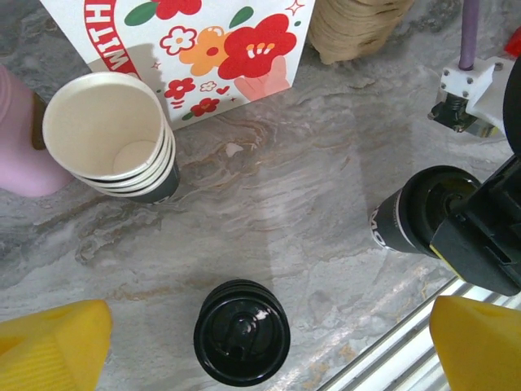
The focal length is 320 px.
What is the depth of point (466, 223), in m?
0.198
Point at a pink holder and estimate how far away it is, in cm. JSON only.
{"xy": [29, 173], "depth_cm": 32.3}
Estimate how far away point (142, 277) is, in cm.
36.9
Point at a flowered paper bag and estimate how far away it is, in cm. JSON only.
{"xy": [212, 56], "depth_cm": 31.5}
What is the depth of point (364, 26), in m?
0.348
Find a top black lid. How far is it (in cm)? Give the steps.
Location: (241, 336)
Edges: (194, 333), (289, 333)
Apparent span = 289 - 194 = 95 px
Actual span ≈ 8.7 cm
Distance = focal length * actual span / apparent span = 320 * 8.7 / 95 = 29.3 cm
